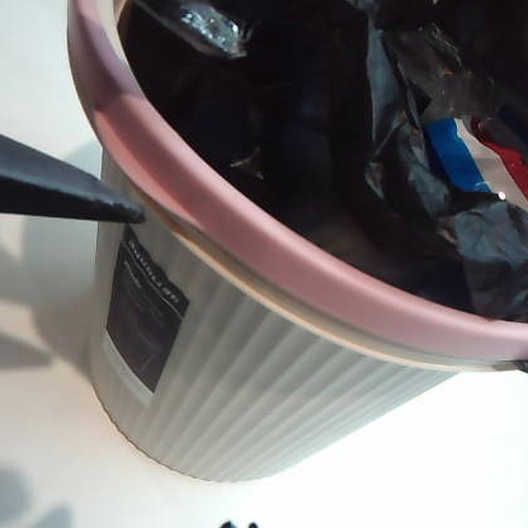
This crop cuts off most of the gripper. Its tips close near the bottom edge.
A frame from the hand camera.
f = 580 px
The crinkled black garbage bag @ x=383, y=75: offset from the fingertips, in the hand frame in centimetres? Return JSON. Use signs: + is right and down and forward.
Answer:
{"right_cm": 3.1, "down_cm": -5.4, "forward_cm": 9.2}
